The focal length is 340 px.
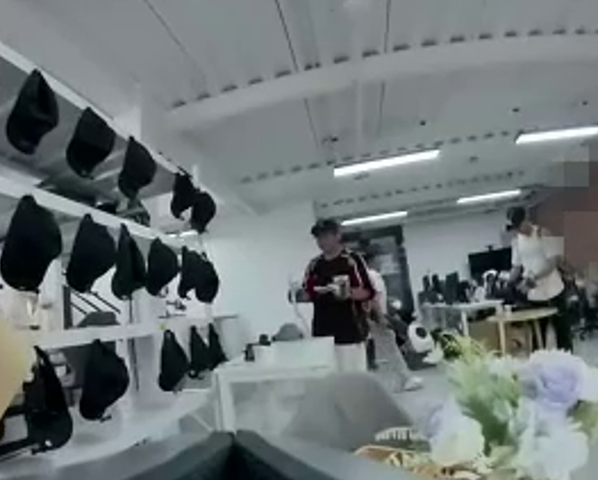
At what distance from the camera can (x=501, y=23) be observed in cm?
235.5

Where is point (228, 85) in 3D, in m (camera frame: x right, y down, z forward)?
(-0.553, -1.303, 2.712)

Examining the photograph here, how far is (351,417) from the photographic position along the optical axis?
3.475ft

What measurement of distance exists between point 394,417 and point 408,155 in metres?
3.173

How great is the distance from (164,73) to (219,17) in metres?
0.678

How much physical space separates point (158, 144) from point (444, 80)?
2.649 meters

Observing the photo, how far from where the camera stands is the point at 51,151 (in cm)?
128.6

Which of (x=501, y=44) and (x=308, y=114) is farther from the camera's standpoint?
(x=308, y=114)

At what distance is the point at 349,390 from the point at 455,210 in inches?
206.72

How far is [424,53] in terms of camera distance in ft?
8.447

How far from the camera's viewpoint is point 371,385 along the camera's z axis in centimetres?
108.8

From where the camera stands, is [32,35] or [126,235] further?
[32,35]

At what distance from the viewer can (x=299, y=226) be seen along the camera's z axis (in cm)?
514.7

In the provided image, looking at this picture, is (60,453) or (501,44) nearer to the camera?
(60,453)

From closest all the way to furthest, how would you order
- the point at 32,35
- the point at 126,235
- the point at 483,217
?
the point at 126,235
the point at 32,35
the point at 483,217

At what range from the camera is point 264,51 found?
239.1cm

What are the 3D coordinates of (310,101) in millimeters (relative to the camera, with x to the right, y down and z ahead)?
(130, -1290, 3131)

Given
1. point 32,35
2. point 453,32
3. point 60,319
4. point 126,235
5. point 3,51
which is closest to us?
point 3,51

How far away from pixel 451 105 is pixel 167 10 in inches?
116.12

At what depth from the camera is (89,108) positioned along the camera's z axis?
3.493 ft

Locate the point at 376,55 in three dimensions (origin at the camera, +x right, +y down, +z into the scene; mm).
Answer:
(648, -1461, 2616)

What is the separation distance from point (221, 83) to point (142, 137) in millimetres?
835

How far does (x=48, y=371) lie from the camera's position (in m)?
0.696
